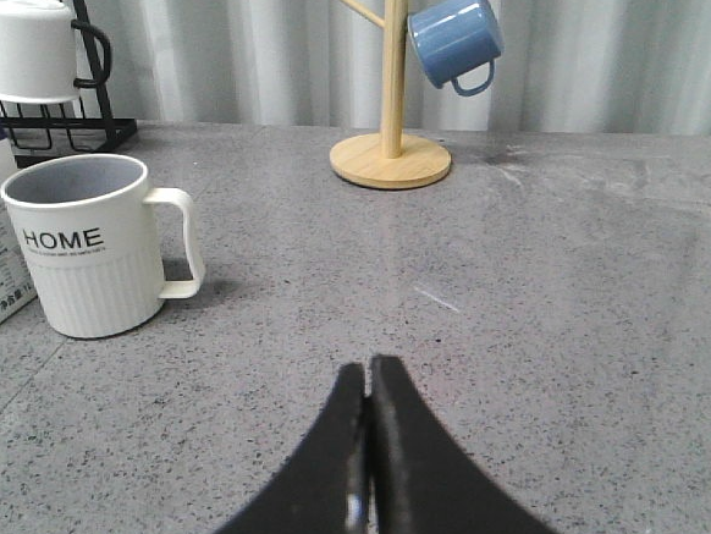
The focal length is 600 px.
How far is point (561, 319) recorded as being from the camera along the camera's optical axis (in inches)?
15.59

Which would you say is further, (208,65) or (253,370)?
(208,65)

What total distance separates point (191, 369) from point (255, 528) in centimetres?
30.9

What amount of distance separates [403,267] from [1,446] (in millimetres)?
273

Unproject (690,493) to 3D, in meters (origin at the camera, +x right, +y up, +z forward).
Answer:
(0.155, -0.104, 0.282)

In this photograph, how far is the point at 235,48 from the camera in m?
0.74

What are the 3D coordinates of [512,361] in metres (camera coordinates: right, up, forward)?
(0.094, -0.056, 0.361)

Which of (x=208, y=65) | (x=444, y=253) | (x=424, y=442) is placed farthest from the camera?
(x=208, y=65)

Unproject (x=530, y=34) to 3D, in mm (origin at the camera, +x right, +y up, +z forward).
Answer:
(209, 277, 708)

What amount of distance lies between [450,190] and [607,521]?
14.11 inches

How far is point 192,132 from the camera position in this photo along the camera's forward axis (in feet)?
2.41

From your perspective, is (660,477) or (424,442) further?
(660,477)

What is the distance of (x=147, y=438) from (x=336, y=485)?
0.888 ft

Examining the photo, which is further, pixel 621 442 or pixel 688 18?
pixel 688 18

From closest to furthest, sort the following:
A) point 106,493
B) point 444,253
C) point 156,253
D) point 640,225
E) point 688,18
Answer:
point 106,493 < point 156,253 < point 444,253 < point 640,225 < point 688,18

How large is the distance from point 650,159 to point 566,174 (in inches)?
4.26

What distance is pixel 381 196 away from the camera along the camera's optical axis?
56.7 cm

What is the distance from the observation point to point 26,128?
73.2 cm

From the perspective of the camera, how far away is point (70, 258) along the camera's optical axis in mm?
354

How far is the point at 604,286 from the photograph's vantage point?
0.43 m

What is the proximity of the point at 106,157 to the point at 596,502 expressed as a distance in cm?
34.5

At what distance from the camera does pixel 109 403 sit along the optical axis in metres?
0.34

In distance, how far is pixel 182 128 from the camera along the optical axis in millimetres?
750
